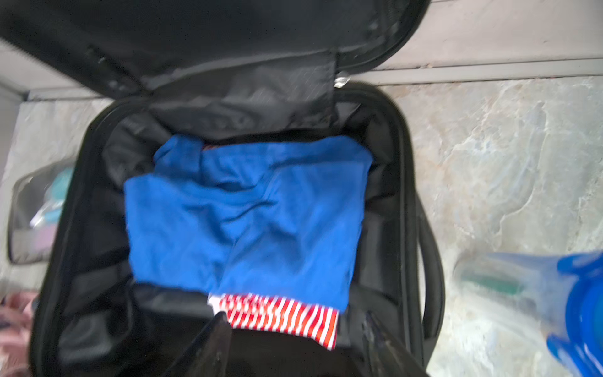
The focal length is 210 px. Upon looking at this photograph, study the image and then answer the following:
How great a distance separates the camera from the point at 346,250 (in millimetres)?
186

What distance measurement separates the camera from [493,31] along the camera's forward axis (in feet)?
0.857

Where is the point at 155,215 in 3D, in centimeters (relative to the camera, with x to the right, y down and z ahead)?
(-16.5, 1.5, 26.0)

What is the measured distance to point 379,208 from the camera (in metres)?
0.212

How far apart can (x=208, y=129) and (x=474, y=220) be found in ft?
1.184

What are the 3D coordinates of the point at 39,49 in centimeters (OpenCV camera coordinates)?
(-26.5, -15.3, 22.4)

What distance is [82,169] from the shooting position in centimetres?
26.2

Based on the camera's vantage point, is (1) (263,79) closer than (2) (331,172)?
No

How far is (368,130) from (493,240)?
20.2 centimetres

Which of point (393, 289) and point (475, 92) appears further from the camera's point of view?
point (475, 92)

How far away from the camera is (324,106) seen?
227mm

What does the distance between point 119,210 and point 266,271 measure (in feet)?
0.782

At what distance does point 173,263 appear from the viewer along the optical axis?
0.265 meters

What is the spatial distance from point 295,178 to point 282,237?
0.191 feet

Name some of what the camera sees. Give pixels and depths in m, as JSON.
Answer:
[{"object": "blue-capped bottle", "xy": [538, 286], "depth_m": 0.159}, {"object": "blue garment", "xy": [248, 215], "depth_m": 0.252}]

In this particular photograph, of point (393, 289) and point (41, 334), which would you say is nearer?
point (393, 289)

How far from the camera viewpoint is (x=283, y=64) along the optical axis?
8.35 inches

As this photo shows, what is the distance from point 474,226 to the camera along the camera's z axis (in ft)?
0.858
